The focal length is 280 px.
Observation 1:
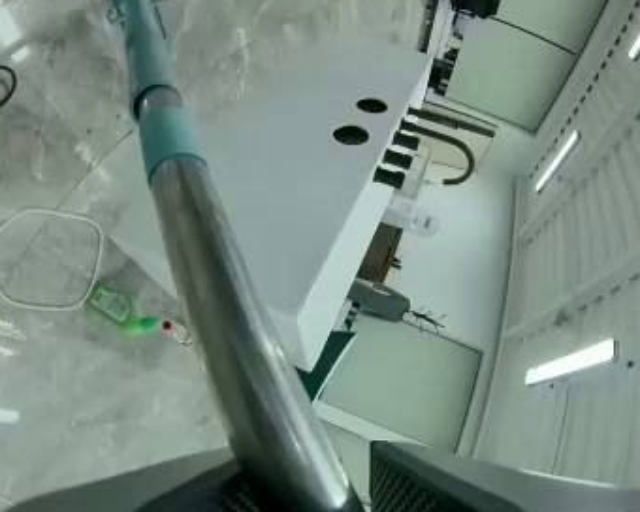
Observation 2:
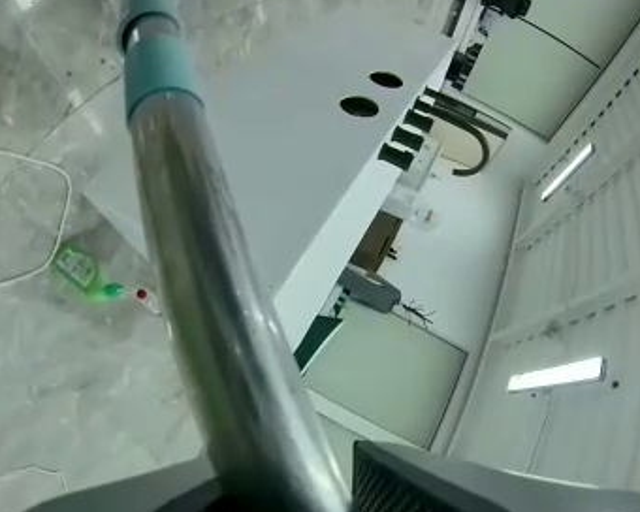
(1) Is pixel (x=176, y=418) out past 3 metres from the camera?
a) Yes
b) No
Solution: b)
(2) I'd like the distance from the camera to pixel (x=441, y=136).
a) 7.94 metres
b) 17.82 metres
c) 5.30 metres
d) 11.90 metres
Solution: c)
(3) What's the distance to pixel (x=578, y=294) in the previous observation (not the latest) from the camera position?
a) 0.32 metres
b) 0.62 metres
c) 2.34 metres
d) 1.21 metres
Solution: c)
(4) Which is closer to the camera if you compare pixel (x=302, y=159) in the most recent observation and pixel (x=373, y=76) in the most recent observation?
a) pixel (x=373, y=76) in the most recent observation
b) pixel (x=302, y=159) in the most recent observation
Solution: b)
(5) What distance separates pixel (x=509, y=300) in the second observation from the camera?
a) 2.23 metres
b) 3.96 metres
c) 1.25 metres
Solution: b)
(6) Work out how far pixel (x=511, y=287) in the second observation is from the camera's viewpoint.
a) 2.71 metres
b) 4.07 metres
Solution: b)
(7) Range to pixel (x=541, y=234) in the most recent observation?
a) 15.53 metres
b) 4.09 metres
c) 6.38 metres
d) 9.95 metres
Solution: b)
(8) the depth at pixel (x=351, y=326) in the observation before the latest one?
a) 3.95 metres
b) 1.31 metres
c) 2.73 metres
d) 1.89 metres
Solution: a)
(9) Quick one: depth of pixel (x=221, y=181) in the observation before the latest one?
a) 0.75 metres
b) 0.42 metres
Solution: a)
